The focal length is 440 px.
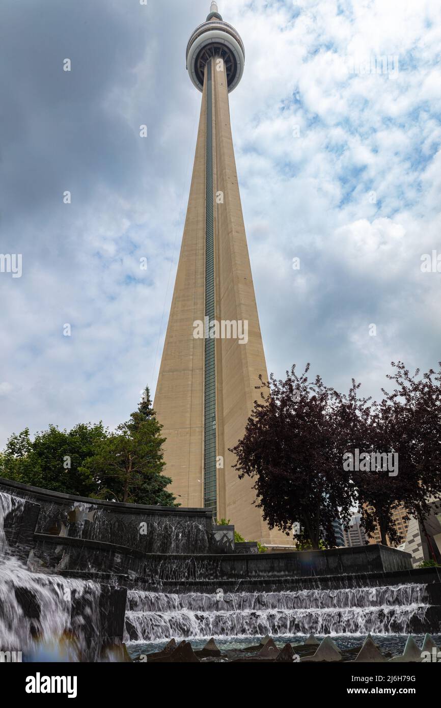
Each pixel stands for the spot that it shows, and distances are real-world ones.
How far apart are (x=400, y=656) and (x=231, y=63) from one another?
7682cm

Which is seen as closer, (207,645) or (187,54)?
(207,645)

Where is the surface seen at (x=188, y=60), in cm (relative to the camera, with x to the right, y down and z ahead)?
(-478, -4340, 6550)

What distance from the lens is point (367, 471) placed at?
47.9 feet

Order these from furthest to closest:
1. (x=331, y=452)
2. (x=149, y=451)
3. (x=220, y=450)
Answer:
(x=220, y=450), (x=149, y=451), (x=331, y=452)

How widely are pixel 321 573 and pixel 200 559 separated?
3.24m

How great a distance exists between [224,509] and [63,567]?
2645 centimetres

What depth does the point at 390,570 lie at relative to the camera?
11.4 metres

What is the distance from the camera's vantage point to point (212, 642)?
5.99 meters

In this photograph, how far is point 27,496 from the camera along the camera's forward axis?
1155 centimetres

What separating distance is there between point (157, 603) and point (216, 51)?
7414 cm

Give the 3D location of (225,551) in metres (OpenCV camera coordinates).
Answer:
(0.15, 6.21, 13.95)

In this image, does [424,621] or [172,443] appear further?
[172,443]

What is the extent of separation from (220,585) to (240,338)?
2747 cm

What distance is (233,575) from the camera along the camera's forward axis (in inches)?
467

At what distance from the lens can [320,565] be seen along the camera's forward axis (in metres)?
11.9

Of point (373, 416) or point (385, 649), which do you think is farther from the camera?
point (373, 416)

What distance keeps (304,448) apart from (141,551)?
5.94 metres

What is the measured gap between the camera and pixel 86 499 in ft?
43.3

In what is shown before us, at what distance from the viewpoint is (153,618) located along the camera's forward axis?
809cm

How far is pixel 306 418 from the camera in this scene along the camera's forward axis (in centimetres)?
1530

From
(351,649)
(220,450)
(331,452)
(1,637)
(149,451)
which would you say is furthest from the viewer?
(220,450)

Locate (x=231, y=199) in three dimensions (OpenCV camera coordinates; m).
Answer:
(1.14, -16.11, 46.19)
